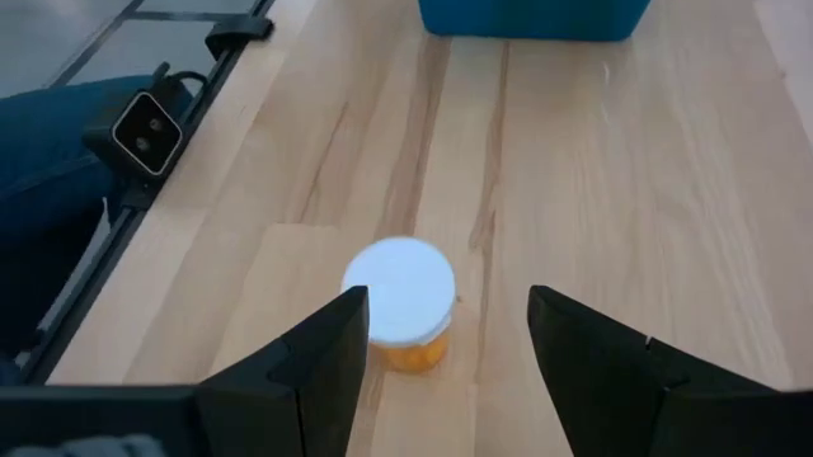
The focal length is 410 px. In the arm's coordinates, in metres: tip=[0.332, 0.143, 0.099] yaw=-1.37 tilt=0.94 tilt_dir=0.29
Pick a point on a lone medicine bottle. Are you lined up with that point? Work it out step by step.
Lone medicine bottle: at (403, 302)
Going straight down, the gripper lands at: (459, 391)
Offset right in the picture ≈ -0.019 m
Offset up in the picture ≈ 0.018 m
Picture right, in the arm's axes = (cos(yaw), sin(yaw)) = (cos(-1.37), sin(-1.37)) = (0.199, -0.980)
Picture up, in the arm's axes = (-sin(yaw), cos(yaw)) = (0.980, 0.199)
Move = offset right · picture right + offset up · picture up = -0.019 · (0.199, -0.980) + 0.018 · (0.980, 0.199) = (0.014, 0.022) m
Target = tip + move = (0.332, 0.143) + (0.014, 0.022) = (0.346, 0.165) m
Length of the move = √(0.014² + 0.022²) = 0.026 m
Lined up (within 0.02 m)? 0.026 ≥ 0.02, so no
